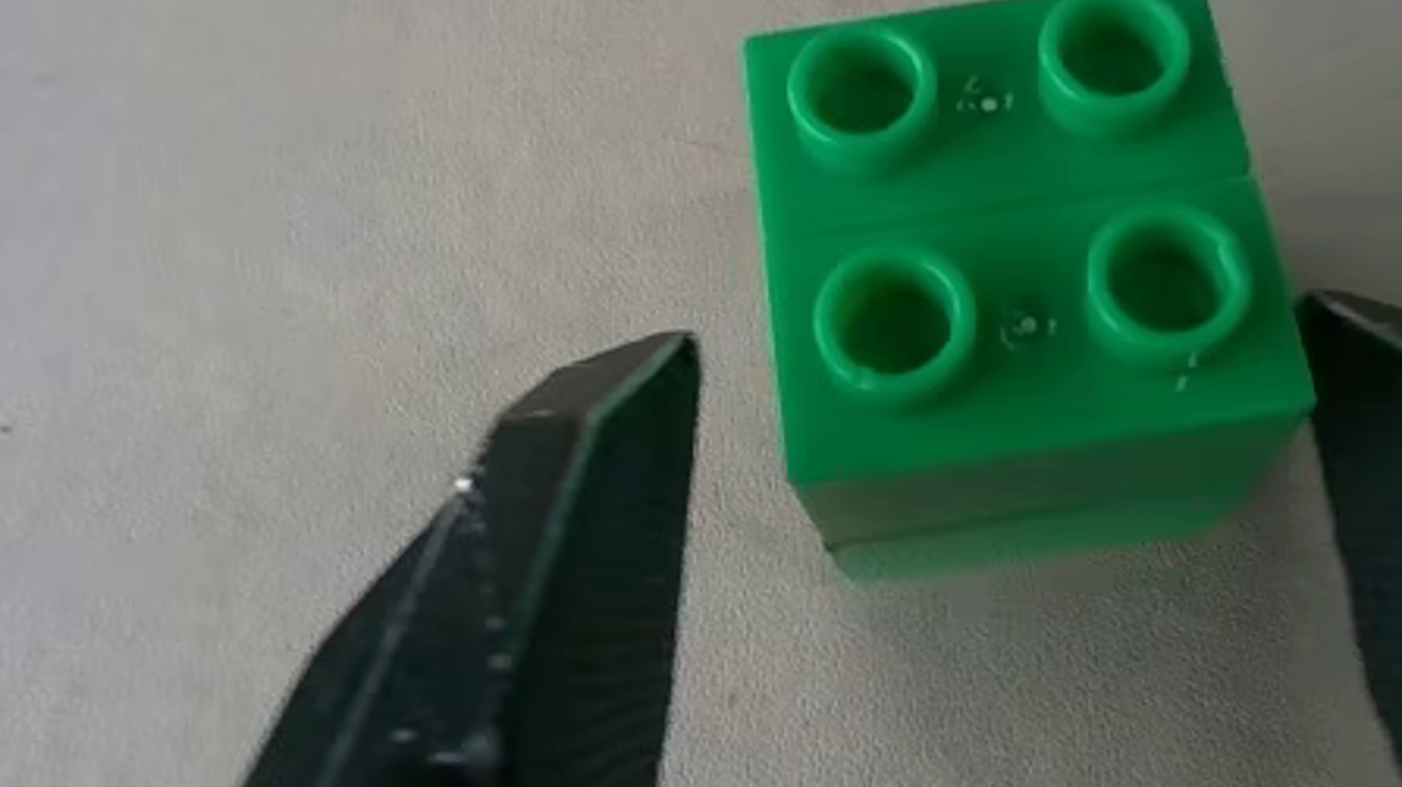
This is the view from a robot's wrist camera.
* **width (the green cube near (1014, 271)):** 3.4cm
